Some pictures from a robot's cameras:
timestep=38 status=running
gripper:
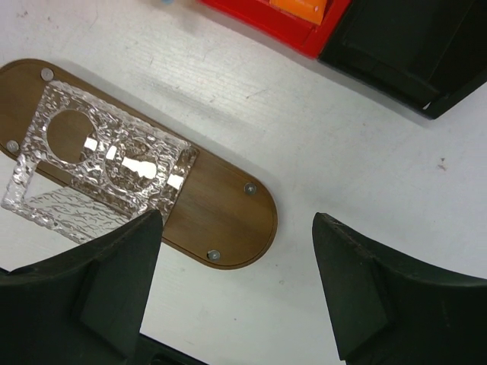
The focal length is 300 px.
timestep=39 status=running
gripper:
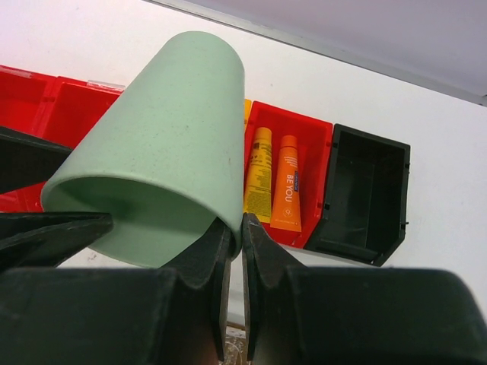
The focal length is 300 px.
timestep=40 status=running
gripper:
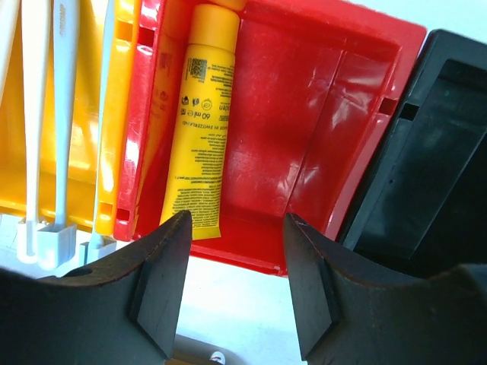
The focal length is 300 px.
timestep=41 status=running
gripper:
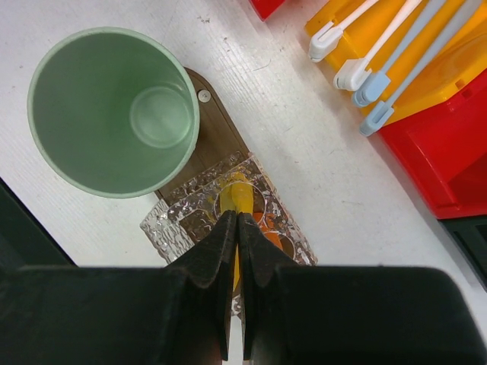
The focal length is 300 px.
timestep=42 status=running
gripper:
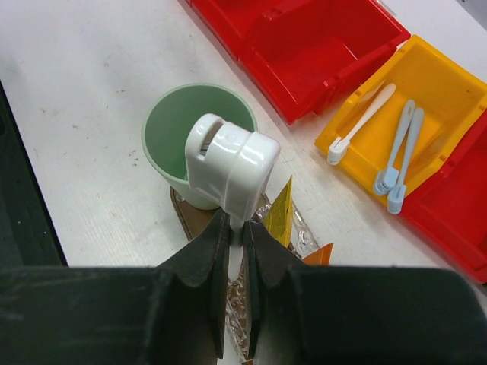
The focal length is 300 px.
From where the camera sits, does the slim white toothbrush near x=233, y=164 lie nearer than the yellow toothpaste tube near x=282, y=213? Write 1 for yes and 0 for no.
1

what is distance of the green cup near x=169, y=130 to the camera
10.2 in.

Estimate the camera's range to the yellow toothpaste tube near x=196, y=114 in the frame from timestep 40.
7.0 in.

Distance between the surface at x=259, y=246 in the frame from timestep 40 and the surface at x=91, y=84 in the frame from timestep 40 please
6.5 in.

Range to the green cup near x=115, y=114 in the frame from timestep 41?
9.5 in.

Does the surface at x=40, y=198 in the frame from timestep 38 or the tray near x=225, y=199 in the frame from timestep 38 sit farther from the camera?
The tray near x=225, y=199 in the frame from timestep 38.

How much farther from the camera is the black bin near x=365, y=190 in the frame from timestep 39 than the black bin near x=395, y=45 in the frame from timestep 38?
8.2 in.

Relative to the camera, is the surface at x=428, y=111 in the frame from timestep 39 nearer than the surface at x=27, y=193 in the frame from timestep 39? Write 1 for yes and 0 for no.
0

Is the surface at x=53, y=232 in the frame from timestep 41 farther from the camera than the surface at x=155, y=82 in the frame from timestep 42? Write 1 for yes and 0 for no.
0

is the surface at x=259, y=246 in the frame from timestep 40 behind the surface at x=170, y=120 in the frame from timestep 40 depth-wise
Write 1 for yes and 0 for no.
1

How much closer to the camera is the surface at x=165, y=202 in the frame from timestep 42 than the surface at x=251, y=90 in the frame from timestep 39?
5.8 in.

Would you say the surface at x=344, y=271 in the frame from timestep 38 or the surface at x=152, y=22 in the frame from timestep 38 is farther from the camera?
The surface at x=152, y=22 in the frame from timestep 38.

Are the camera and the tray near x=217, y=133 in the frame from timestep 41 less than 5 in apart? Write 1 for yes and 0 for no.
0

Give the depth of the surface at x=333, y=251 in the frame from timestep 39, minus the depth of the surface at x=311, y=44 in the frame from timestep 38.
6.9 in.

